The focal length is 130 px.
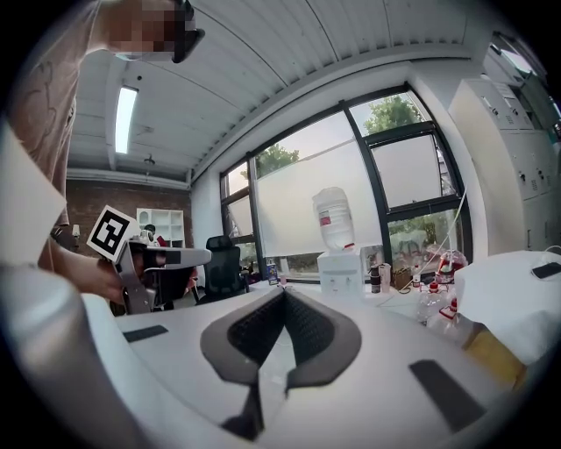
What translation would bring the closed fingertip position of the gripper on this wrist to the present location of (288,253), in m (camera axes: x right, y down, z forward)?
(0.074, 0.389, 1.690)

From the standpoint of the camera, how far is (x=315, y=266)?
1620 millimetres

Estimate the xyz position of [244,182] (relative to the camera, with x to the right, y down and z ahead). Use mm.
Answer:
(-726, -712, 2309)

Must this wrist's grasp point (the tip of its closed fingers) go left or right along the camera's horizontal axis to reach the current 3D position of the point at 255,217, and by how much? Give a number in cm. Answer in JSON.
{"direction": "left", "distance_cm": 43.9}

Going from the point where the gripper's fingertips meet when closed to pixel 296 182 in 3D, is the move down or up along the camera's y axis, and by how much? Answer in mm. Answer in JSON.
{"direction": "up", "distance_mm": 574}

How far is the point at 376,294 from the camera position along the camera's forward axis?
93.8cm

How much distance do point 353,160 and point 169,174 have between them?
144.76 inches

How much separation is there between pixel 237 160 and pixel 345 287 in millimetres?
2576

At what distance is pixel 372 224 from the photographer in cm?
122.4

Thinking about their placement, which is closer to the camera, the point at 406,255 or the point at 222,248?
the point at 406,255

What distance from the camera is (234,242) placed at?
236.7 cm

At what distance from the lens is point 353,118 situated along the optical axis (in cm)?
120.8

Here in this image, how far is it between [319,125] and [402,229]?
5.348ft

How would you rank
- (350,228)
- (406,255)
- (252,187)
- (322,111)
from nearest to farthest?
(350,228), (406,255), (322,111), (252,187)

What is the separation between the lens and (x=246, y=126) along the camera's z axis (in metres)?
1.66

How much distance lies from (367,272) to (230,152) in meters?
2.71

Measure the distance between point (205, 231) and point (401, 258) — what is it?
124.78 inches

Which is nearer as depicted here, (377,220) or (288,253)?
(377,220)

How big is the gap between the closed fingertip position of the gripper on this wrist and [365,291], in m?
1.34

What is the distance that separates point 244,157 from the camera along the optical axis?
7.281 feet

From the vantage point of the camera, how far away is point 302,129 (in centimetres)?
166.9

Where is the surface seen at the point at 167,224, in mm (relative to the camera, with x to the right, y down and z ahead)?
(-2454, 65, 2280)

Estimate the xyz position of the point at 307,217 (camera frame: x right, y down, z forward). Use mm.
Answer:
(292, -49, 1644)

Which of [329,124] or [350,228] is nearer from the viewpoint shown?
[350,228]

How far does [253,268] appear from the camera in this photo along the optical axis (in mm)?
2117

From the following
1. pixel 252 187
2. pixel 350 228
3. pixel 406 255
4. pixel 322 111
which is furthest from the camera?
pixel 252 187

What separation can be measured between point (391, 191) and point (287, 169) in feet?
4.31
